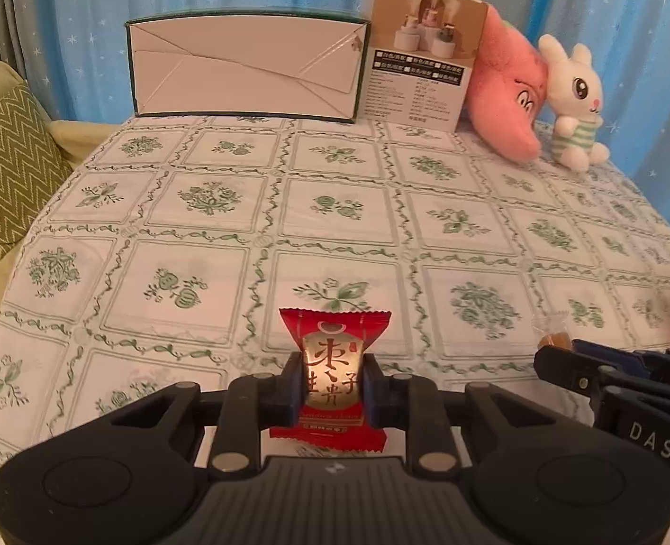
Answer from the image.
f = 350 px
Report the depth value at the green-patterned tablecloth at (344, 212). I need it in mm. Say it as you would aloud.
two hundred sixty-six millimetres
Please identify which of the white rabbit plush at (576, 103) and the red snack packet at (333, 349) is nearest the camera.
the red snack packet
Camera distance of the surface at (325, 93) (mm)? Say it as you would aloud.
three hundred fifty-six millimetres
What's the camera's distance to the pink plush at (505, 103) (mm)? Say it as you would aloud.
three hundred sixty-three millimetres
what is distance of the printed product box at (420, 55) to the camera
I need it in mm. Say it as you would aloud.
three hundred forty-one millimetres
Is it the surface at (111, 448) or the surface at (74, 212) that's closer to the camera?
the surface at (111, 448)
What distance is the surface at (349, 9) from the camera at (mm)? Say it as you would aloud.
five hundred fifty-seven millimetres
